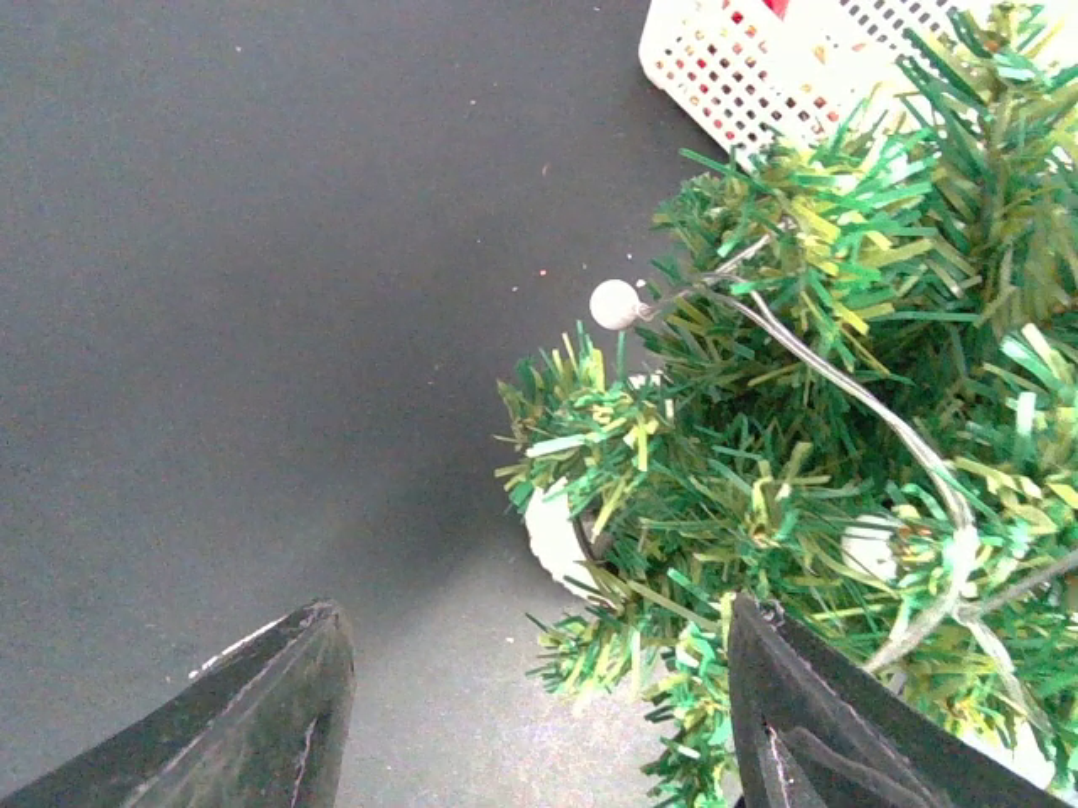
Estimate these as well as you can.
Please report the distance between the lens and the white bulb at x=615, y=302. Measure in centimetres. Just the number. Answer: 21.0
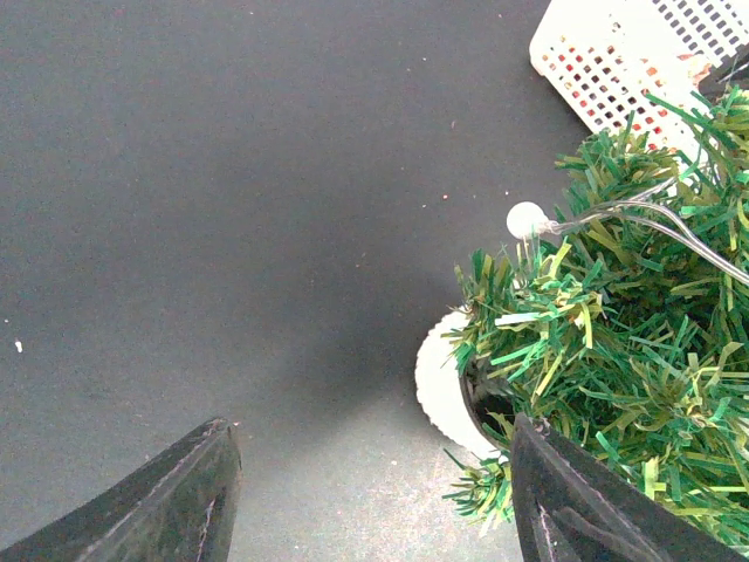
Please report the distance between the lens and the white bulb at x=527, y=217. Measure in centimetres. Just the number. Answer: 19.3
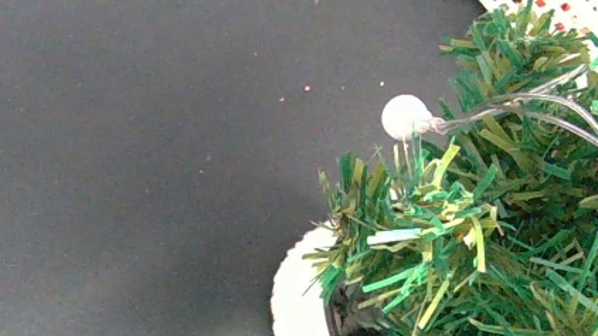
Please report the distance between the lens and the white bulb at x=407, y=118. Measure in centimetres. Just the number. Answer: 19.3
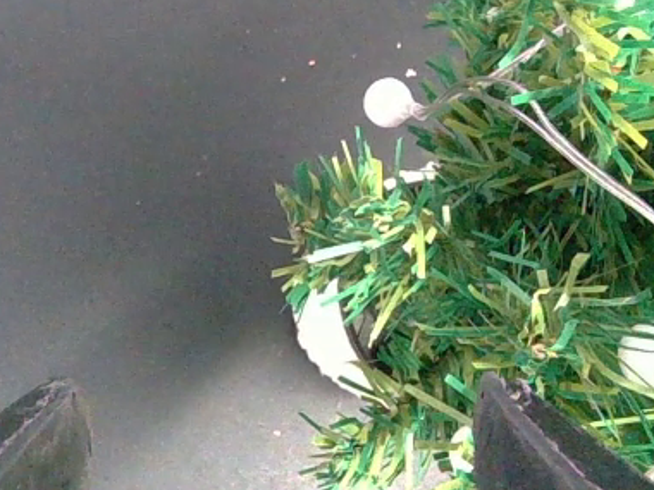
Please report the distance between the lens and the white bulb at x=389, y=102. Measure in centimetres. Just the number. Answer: 21.5
